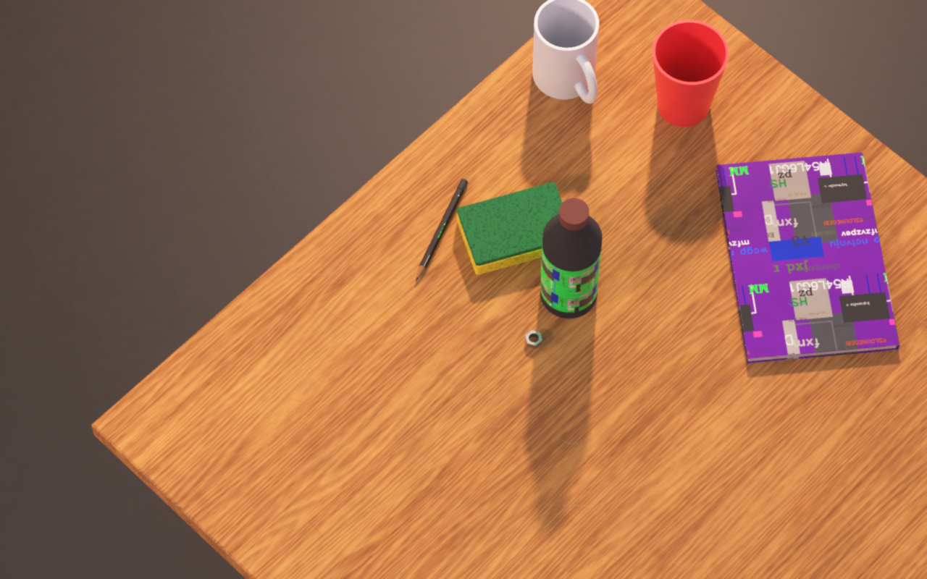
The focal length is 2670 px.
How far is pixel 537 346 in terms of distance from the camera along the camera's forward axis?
280.0 centimetres

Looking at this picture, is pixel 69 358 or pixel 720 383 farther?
pixel 69 358

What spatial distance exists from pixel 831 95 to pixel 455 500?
1.190m

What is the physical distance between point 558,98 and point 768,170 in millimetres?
246

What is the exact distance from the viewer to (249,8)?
3751 mm

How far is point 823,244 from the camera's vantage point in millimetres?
2844

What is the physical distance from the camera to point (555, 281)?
275.1 centimetres

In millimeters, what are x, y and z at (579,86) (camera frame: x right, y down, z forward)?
(127, -222, 2916)

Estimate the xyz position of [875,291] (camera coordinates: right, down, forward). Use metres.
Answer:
(0.435, 0.002, 2.818)

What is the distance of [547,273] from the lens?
2.753 metres

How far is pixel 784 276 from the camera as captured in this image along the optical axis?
282.6 centimetres

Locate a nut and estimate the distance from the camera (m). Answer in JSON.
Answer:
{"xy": [534, 344], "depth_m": 2.795}

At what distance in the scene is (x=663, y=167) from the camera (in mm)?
2902

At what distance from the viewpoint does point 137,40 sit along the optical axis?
3727 mm

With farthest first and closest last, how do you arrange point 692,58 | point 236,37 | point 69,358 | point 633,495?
point 236,37
point 69,358
point 692,58
point 633,495

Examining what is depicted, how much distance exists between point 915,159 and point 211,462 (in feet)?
4.254

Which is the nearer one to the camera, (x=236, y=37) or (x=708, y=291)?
(x=708, y=291)

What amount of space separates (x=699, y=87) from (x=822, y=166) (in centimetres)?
16.9

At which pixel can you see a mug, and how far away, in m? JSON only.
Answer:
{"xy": [565, 50], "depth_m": 2.853}
